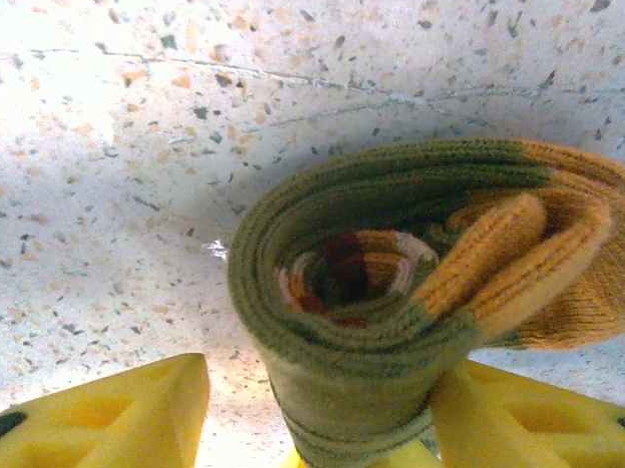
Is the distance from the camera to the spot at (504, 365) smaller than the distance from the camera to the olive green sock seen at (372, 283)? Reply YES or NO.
NO
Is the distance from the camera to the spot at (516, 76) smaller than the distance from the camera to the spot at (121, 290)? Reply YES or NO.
YES
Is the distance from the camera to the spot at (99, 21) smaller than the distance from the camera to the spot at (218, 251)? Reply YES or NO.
YES
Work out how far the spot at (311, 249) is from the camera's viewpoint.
0.091 metres or so.
